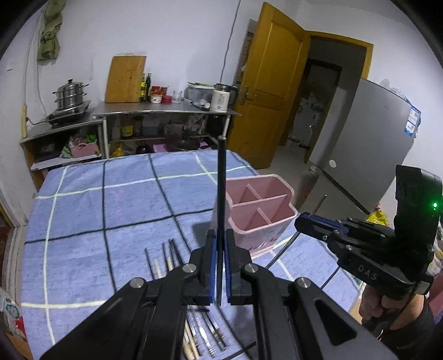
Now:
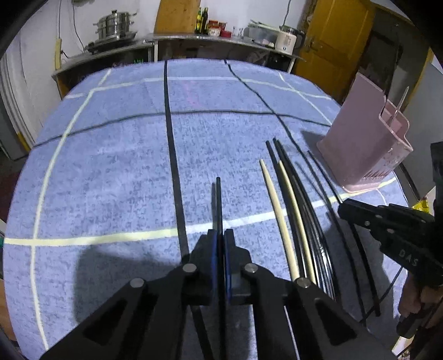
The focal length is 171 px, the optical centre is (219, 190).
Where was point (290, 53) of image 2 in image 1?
[224, 111]
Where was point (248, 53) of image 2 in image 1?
[188, 116]
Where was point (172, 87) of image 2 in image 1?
[107, 199]
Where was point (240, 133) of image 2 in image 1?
[146, 240]
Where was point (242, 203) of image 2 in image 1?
hidden
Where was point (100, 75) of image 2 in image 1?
[58, 176]
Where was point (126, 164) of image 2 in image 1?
[88, 266]
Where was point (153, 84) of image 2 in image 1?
[96, 193]
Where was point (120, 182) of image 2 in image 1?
[87, 276]
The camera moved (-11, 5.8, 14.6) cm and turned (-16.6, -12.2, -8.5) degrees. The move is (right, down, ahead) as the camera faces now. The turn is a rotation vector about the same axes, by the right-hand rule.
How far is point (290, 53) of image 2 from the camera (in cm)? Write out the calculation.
Same point in image 1: (224, 111)
Lens distortion: too large to triangulate
Depth ~ 87.9 cm
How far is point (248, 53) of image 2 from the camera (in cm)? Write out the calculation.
Same point in image 1: (188, 116)
Lens distortion: too large to triangulate
Depth ~ 111.0 cm
